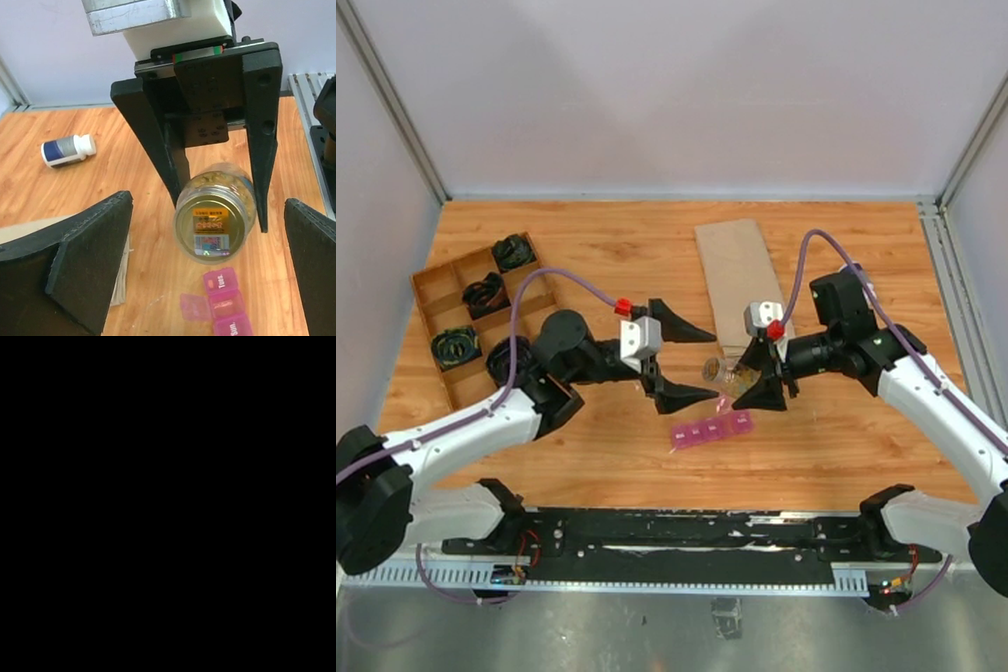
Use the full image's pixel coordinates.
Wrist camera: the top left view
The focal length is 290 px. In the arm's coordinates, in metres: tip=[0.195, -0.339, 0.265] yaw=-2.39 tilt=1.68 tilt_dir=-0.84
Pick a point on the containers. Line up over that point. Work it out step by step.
Containers: at (227, 311)
Where the gripper would land: (206, 200)
Error right in the picture ≈ -0.010 m (measured in the arm's xy plane; from this camera angle, the point appears right of the landing spot)
Error up in the picture ≈ 0.030 m (measured in the arm's xy plane; from this camera angle, the point appears below the landing spot)
Picture right, in the arm's axes = (cos(yaw), sin(yaw)) = (cos(-2.39), sin(-2.39)) = (-0.731, -0.683)
Picture up, in the arm's axes = (-sin(yaw), cos(yaw)) = (0.683, -0.731)
Move = error right × picture right + error up × picture up = -0.010 × (-0.731, -0.683) + 0.030 × (0.683, -0.731) = (0.028, -0.015) m
New position = tip + move = (0.195, -0.339) + (0.028, -0.015) = (0.223, -0.354) m
Distance to move = √(0.028² + (-0.015)²) = 0.032 m
Already lined up (within 0.02 m)? 0.032 ≥ 0.02, so no
